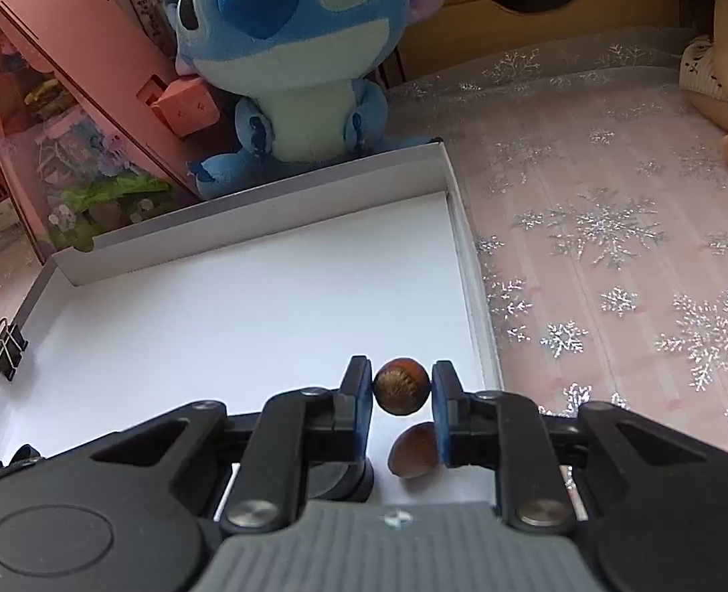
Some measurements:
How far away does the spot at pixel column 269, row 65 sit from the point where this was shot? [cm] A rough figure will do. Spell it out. Twenty-five centimetres
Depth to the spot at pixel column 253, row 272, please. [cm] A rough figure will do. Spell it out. Twenty-nine centimetres
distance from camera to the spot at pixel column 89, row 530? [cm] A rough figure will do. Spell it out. Five centimetres
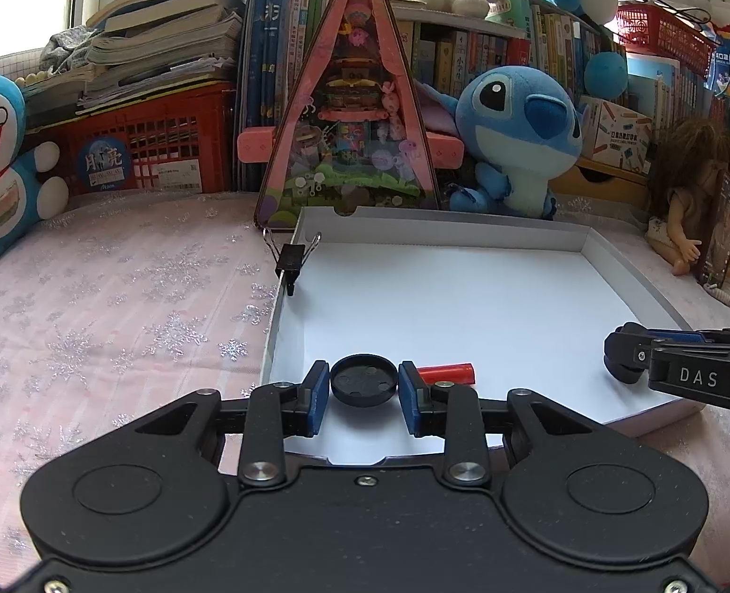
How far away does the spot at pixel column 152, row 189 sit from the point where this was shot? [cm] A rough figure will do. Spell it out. Thirty-seven centimetres
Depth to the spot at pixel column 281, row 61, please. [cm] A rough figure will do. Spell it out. Thirty-three centimetres
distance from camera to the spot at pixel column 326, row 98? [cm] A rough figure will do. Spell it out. Twenty-eight centimetres
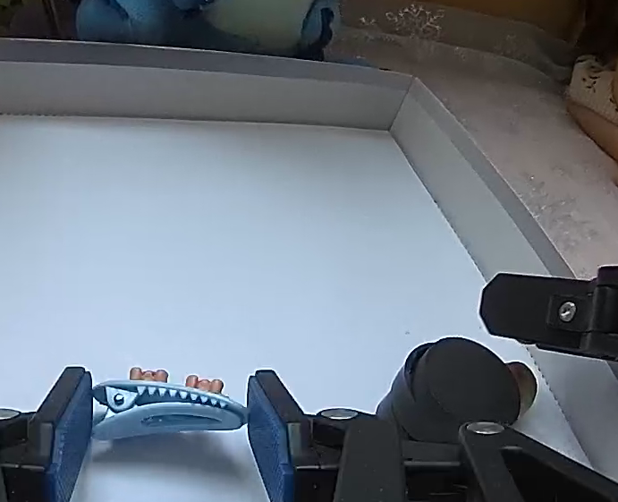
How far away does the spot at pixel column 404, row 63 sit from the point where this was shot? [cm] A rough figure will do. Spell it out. Forty-one centimetres
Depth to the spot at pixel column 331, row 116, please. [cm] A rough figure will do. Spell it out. Thirty-two centimetres
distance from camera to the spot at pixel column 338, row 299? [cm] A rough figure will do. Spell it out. Twenty-four centimetres
